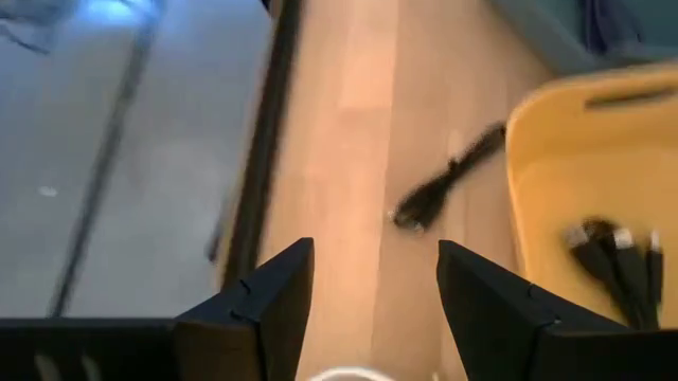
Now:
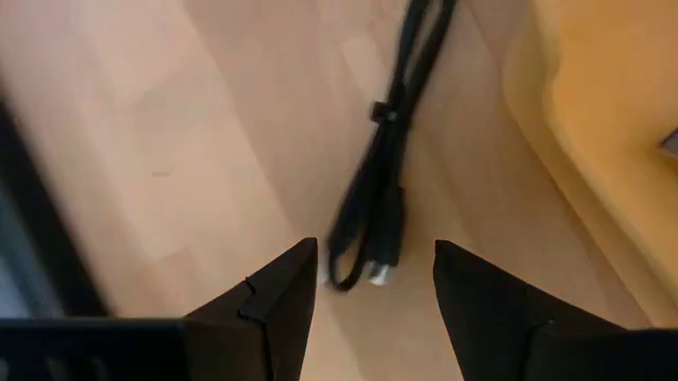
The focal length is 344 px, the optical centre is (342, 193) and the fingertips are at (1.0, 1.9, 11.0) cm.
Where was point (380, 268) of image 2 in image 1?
[418, 225]
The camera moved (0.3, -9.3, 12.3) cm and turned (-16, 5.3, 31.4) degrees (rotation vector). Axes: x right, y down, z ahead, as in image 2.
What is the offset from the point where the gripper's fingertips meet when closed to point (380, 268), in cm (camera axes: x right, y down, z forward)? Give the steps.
Match in image 1: (418, 225)
Lens distortion: small
Corrected for the turn = (418, 225) rotated by (16, -5.3, -31.4) degrees = (368, 96)
Shift in y = 96 − 268 = -172 px
Pixels from centre = 96 − 193 = -97 px
Depth = (focal length × move down − pixels from centre × move ahead) / shift = (344 × (-9.3) − (-97) × 12.3) / (-172) = (-3199.2 − (-1193.1)) / (-172) = -2006.1 / (-172) = 11.7 cm
Right of the camera = (x − centre x) × depth / focal length = (380 − 342) × 11.7 / 344 = 1.3 cm
Down from the camera = (y − centre y) × depth / focal length = (268 − 193) × 11.7 / 344 = 2.6 cm
Offset = (right, down, depth) − fingertips = (1.3, 2.6, 11.7) − (1.0, 1.9, 11.0) = (0.3, 0.7, 0.7) cm
Between the fingers? yes
